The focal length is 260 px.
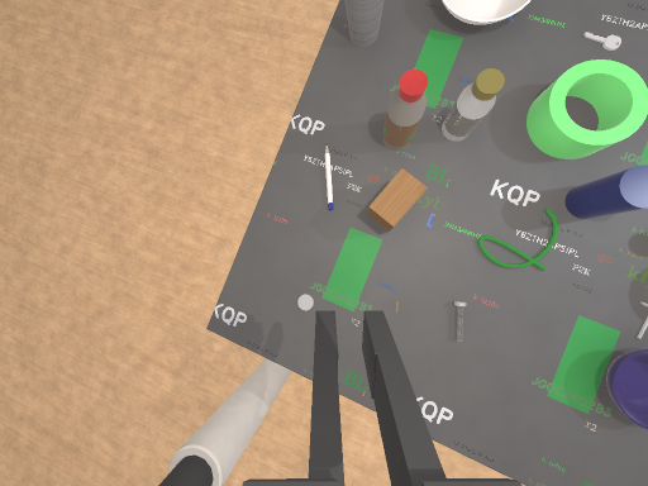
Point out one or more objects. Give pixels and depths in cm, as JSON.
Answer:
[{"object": "bolt", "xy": [460, 319], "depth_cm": 37.7}, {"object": "block", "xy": [395, 200], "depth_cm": 34.5}, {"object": "bottle", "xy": [405, 110], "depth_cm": 31.3}, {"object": "coin", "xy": [305, 301], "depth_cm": 41.7}, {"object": "pen", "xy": [328, 179], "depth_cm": 41.8}, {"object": "cylinder", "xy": [610, 194], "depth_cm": 30.9}]

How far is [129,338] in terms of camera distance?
1.201m

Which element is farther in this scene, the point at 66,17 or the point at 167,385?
the point at 66,17

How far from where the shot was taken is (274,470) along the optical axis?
3.531 feet

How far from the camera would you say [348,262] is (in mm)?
414

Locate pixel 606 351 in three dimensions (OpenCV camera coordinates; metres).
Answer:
(0.385, 0.147, 0.359)

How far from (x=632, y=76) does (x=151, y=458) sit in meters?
1.818

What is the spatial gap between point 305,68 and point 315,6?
0.949 ft

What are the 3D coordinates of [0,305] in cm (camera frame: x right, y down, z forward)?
(-160.5, 31.1, 130.8)

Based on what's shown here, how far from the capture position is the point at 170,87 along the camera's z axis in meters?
1.255

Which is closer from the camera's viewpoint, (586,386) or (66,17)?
(586,386)

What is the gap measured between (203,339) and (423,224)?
1.109 meters

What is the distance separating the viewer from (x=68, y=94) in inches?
52.45

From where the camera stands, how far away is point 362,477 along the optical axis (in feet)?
3.374

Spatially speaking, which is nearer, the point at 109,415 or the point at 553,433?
the point at 553,433

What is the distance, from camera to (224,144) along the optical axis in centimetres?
119.8

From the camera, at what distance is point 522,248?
0.381m

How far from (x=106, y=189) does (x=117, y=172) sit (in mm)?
93
